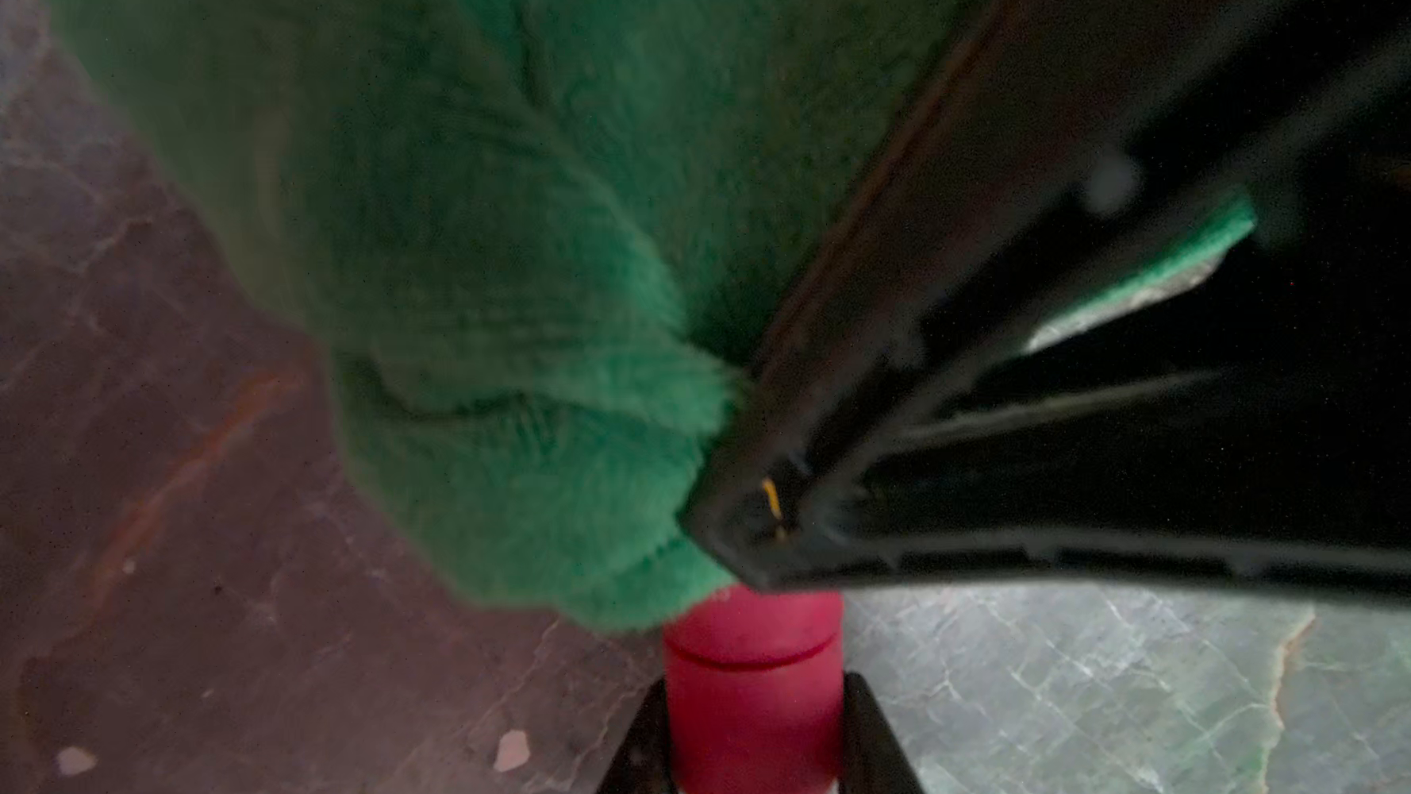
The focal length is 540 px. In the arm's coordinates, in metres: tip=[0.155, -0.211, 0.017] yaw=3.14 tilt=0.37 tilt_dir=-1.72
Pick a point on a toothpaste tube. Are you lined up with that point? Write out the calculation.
Toothpaste tube: pixel (751, 645)
Where the gripper would land: (755, 671)
Gap right in the picture ≈ -0.002 m
Gap up in the picture ≈ 0.021 m
Picture right, in the arm's axes = (cos(yaw), sin(yaw)) = (cos(3.14), sin(3.14)) = (-1.000, 0.002)
Picture up, in the arm's axes = (-sin(yaw), cos(yaw)) = (-0.002, -1.000)
Move = gap right · picture right + gap up · picture up = -0.002 · (-1.000, 0.002) + 0.021 · (-0.002, -1.000) = (0.002, -0.021) m
Goal = tip + move = (0.155, -0.211) + (0.002, -0.021) = (0.157, -0.232) m
Distance to move = √(0.002² + (-0.021)²) = 0.021 m
Lined up (within 0.02 m)? 0.021 ≥ 0.02, so no
